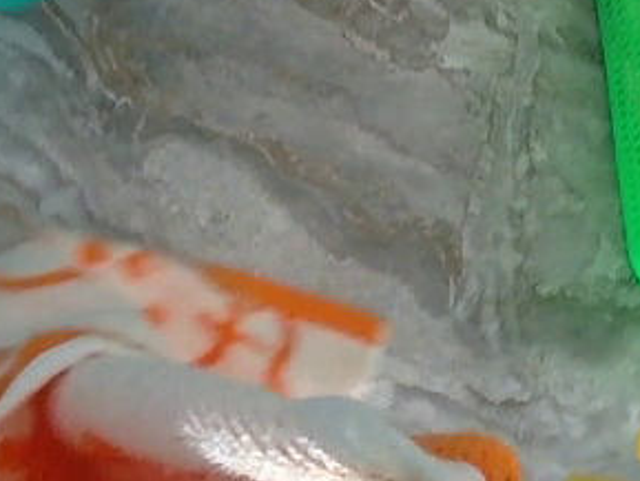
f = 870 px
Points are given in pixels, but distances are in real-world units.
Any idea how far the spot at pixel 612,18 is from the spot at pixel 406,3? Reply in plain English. The straight-line distance between the spot at pixel 612,18 and the spot at pixel 406,3 is 13.8cm.
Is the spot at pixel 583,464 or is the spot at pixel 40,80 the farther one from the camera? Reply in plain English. Between the spot at pixel 583,464 and the spot at pixel 40,80, the object deeper in the scene is the spot at pixel 583,464.
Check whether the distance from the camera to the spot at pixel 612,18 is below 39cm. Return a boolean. false
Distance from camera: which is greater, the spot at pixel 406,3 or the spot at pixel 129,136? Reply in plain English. Between the spot at pixel 129,136 and the spot at pixel 406,3, the one that lies farther from the camera is the spot at pixel 406,3.
